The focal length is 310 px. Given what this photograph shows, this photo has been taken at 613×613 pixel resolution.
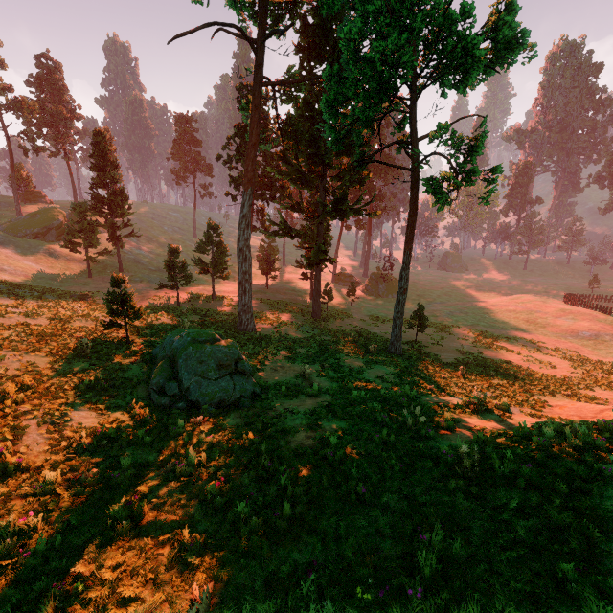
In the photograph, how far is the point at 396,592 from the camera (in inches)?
148

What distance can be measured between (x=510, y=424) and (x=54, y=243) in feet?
174

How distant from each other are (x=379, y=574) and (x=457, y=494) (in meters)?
2.10

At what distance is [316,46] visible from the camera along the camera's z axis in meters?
27.5

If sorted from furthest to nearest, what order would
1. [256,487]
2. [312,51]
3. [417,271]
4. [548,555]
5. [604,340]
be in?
[417,271] → [604,340] → [312,51] → [256,487] → [548,555]

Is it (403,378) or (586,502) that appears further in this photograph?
(403,378)

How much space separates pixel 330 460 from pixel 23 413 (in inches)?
326

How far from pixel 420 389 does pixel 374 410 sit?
6154 mm

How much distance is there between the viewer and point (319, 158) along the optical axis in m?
28.0

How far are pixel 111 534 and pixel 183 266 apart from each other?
28.7m

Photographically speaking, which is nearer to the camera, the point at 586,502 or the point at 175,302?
the point at 586,502

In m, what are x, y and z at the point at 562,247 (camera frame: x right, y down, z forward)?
(62.54, -14.38, 74.81)

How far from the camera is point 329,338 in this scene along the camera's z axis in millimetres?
25609

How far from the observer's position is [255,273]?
6044 centimetres

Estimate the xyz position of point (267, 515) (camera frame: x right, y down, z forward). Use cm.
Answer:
(-68, 367, 538)

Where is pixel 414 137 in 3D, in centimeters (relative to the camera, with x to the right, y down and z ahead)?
(663, -1040, 1886)

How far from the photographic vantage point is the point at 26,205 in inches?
1976

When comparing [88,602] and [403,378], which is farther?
[403,378]

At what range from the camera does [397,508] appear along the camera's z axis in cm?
527

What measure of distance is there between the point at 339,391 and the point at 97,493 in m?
8.94

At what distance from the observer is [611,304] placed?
5041 centimetres

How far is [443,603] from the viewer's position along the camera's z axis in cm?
347

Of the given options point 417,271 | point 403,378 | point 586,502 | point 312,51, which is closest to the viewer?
point 586,502
